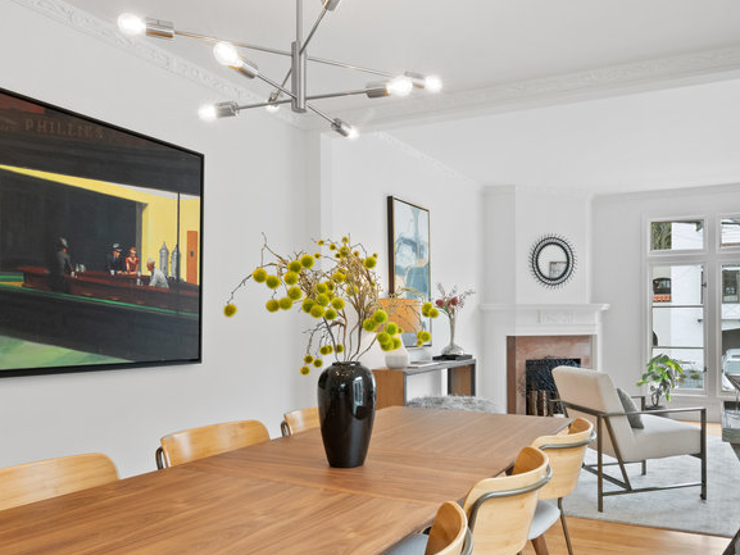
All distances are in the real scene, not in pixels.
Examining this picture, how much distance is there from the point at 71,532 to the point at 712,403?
665cm

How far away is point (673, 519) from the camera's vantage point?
323 centimetres

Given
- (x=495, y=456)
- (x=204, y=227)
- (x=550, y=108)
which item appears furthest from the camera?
(x=550, y=108)

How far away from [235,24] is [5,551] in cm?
244

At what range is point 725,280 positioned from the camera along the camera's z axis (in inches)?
249

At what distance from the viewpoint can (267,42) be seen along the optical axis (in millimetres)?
3197

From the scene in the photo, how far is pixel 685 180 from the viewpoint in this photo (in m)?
5.98

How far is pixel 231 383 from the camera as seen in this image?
11.7 feet

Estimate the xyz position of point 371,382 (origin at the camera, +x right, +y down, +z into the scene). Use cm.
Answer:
(2, 32, 186)

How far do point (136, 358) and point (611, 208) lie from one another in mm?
5642

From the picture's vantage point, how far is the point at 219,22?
3.02m

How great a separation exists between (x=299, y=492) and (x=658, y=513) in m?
2.72

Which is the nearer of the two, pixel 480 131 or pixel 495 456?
pixel 495 456

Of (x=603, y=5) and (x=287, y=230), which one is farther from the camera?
(x=287, y=230)

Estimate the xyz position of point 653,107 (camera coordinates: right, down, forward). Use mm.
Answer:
(1943, -1146, 4022)

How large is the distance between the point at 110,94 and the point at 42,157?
1.67 ft

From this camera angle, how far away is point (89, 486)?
1.86m

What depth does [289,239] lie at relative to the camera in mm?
4001

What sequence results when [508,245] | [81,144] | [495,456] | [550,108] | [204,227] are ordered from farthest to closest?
1. [508,245]
2. [550,108]
3. [204,227]
4. [81,144]
5. [495,456]

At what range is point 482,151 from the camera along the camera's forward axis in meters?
5.32

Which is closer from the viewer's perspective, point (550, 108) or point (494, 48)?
point (494, 48)

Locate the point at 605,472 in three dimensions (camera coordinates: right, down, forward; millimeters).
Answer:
(1757, 1443, 4226)

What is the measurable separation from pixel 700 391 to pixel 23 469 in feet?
21.5
